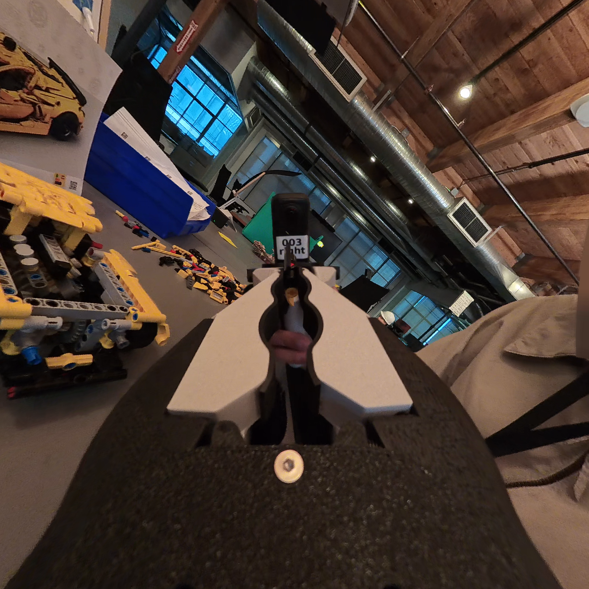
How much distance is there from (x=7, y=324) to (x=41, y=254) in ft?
0.26

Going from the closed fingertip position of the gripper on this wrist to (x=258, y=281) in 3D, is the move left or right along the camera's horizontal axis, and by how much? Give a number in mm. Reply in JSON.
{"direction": "left", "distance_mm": 29}

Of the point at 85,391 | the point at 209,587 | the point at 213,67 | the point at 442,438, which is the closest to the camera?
the point at 209,587

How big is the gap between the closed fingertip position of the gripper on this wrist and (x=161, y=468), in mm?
117

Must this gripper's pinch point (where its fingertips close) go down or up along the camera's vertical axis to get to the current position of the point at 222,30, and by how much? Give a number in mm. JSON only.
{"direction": "up", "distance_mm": 4767}

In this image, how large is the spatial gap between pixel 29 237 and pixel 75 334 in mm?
84

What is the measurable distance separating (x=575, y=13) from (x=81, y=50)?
3267 millimetres

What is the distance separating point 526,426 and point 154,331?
36.3 centimetres

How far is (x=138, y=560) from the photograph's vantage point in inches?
1.52

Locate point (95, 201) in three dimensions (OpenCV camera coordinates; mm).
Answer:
(-328, -154, 408)

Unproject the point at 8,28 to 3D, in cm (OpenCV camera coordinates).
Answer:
(-25.0, -23.2, 21.6)

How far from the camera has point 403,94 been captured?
11.257 feet

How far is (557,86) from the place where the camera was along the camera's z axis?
2.22 meters

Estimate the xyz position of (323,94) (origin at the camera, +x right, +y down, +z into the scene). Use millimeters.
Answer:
(390, -2671, 3293)

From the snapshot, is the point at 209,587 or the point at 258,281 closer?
the point at 209,587

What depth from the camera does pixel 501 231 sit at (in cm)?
397.2

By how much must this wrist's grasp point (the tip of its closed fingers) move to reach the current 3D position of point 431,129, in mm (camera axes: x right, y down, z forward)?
(1999, -2387, 3447)

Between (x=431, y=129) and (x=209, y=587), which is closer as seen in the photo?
(x=209, y=587)

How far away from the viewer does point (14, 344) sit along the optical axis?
0.13 m

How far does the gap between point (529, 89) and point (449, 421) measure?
378.8 centimetres

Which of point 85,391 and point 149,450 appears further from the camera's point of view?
point 85,391

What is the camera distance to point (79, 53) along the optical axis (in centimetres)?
28.1

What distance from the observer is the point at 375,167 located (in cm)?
490.2

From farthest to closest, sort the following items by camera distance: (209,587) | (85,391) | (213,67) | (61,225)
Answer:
(213,67), (61,225), (85,391), (209,587)

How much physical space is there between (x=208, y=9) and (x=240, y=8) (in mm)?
1025

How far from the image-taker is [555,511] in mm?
198

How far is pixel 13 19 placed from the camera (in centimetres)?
21.5
